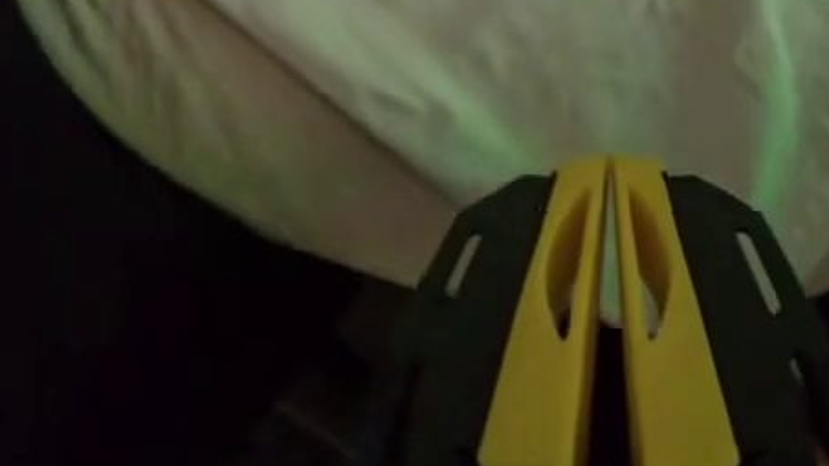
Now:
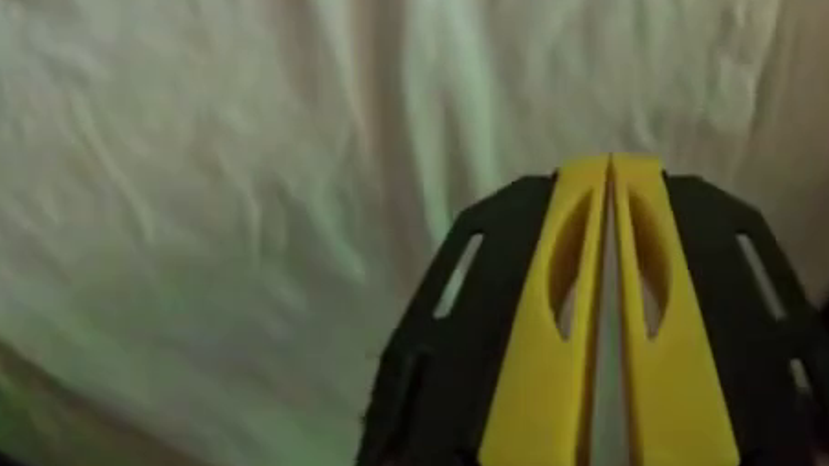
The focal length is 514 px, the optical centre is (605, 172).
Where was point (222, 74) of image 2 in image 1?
out of view
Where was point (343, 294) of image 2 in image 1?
[606, 14]
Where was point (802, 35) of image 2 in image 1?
out of view
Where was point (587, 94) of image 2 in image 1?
out of view
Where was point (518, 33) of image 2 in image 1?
out of view
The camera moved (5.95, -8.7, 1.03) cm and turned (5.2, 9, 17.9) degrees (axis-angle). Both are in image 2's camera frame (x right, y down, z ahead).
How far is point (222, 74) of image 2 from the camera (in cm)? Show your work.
Same point in image 1: out of view, so can't triangulate
Depth by eye ≈ 18.1 cm
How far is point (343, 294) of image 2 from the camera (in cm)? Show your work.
Same point in image 1: (606, 14)
Lens distortion: too large to triangulate
Depth by eye ≈ 19.1 cm
